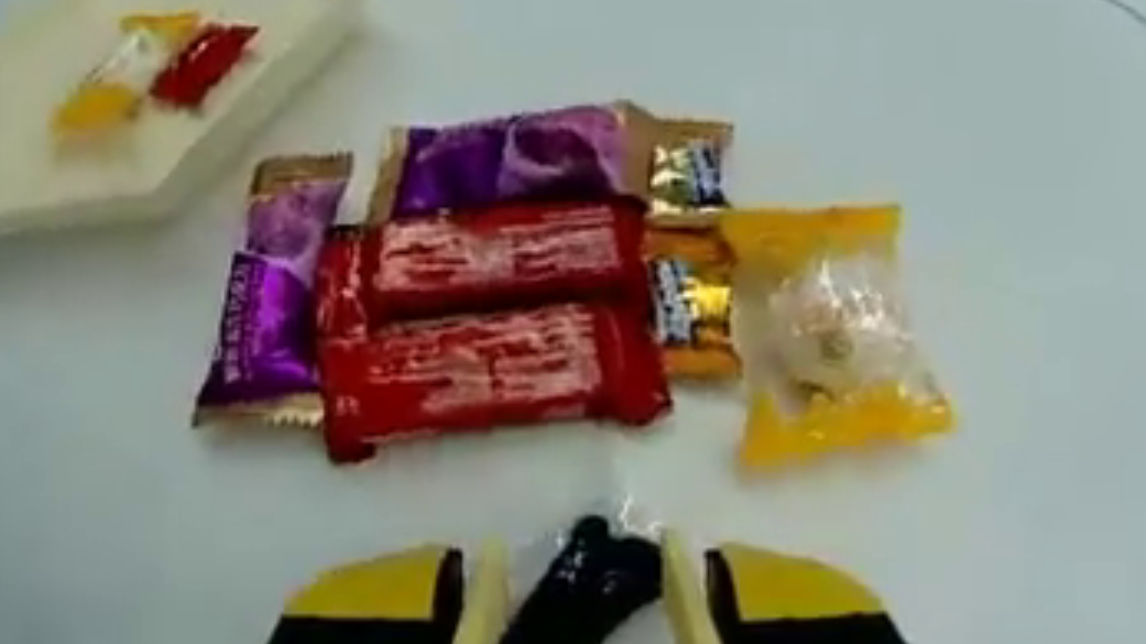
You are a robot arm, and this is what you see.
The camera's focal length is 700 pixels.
**A guess about which side of the small red packet at 523,255 the purple packet at 259,374 is on turned out incorrect. Which side was guessed, left or right?**
Right.

**If a pointer landed on the yellow packet at 840,381 when it was meant for the purple packet at 259,374, which direction would correct it, left or right?**
Left.

**A caption banner slides in from one edge of the photo. From which edge, top or bottom, must it come to cover the yellow packet at 840,381 before the small red packet at 523,255?**
Bottom.

**A guess about which side of the small red packet at 523,255 the yellow packet at 840,381 is on turned out incorrect. Which side was guessed, left or right?**
Left.

